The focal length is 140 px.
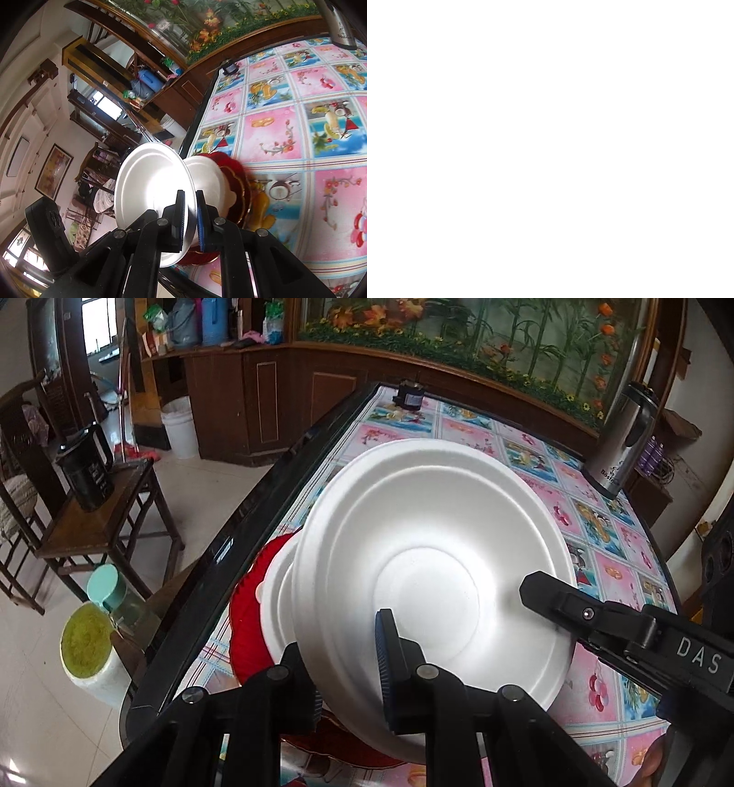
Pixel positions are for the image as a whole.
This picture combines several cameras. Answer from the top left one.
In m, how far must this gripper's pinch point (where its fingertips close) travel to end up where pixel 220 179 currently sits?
0.069

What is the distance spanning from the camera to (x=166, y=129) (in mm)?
2102

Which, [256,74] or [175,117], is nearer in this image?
[256,74]

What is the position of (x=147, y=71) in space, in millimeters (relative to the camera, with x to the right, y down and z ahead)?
(-474, -1026, 1409)

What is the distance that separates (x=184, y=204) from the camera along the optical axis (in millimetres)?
100

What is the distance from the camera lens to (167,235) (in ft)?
0.241

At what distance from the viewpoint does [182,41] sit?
1058 millimetres

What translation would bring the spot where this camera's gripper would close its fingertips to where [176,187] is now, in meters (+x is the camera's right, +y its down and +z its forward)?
(-0.014, -0.002, 0.033)

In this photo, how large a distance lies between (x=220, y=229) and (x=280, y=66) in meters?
0.486

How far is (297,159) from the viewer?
6.81 inches

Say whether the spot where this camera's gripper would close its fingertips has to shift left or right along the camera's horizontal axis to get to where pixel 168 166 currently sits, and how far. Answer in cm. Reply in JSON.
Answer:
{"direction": "left", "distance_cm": 2.2}

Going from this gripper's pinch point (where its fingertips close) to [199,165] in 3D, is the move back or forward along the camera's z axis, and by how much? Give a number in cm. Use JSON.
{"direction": "forward", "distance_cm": 9.4}

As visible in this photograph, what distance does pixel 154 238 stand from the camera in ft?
0.207

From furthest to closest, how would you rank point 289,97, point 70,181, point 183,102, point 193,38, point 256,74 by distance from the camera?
point 70,181, point 183,102, point 193,38, point 256,74, point 289,97

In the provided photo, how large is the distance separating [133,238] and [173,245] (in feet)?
0.079

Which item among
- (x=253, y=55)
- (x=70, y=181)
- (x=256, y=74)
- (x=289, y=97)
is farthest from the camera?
(x=70, y=181)

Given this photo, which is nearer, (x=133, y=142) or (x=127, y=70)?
(x=127, y=70)

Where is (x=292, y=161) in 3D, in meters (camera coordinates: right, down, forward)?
(0.167, 0.006, 0.179)

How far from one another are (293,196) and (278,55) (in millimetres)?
500

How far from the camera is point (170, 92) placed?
4.749 feet

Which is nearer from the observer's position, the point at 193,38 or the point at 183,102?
the point at 193,38

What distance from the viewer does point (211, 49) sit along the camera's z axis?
1.016 meters

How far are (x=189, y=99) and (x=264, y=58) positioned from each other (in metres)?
1.187

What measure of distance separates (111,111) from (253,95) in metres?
4.764

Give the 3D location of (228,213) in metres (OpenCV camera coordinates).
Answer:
(0.053, 0.071, 0.166)

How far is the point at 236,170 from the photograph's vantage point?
0.205 m

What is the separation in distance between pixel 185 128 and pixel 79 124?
394.7 centimetres
